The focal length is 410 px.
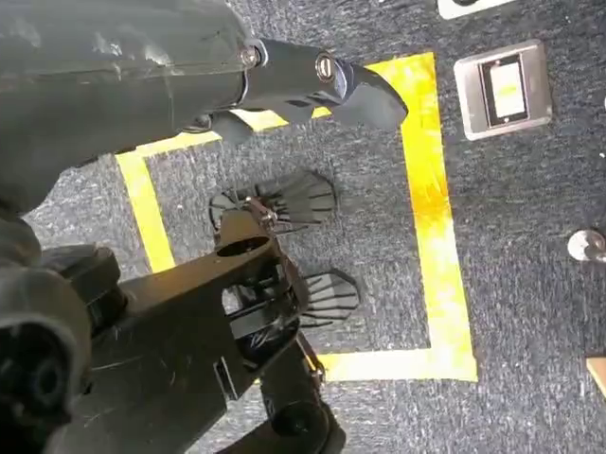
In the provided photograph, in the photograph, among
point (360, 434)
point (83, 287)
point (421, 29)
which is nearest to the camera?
point (83, 287)

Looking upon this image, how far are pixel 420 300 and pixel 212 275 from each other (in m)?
0.485

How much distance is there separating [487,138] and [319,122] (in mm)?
249

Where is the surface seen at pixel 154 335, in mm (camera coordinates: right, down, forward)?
(-86, 63, 234)

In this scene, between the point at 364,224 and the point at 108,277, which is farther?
the point at 364,224

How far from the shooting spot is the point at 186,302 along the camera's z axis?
0.251 m

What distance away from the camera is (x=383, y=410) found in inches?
29.78

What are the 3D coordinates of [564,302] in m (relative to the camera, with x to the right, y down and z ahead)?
(0.400, 0.115, 0.614)

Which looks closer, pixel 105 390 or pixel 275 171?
pixel 105 390

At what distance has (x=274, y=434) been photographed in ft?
1.227

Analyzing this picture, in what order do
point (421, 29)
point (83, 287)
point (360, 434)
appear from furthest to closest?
point (360, 434)
point (421, 29)
point (83, 287)

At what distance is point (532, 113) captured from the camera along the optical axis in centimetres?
55.6

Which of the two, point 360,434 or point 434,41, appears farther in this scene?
point 360,434

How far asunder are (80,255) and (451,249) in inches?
21.55

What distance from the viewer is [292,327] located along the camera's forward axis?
0.330m

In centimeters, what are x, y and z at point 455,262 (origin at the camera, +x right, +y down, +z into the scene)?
(24.3, 5.6, 64.4)

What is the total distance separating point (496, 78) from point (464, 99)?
0.048 m

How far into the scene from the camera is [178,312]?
0.246m

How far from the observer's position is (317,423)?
37.3 centimetres

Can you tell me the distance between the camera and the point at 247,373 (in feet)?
0.945

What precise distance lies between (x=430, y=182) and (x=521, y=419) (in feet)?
1.441

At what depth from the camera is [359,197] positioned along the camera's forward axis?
65.9 centimetres

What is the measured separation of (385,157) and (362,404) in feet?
1.528
